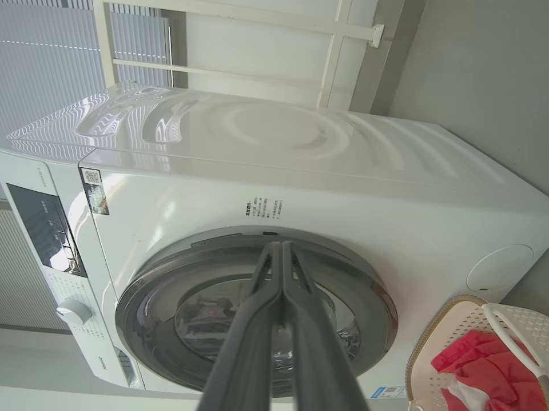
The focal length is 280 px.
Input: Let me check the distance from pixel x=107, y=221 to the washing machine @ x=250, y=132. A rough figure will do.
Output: About 28 centimeters, straight-line.
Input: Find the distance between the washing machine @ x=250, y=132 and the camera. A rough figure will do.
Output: Maybe 52 centimeters.
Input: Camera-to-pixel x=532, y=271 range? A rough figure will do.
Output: It's 48 centimeters away.
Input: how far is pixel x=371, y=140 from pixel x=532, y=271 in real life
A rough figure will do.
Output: 38 centimeters
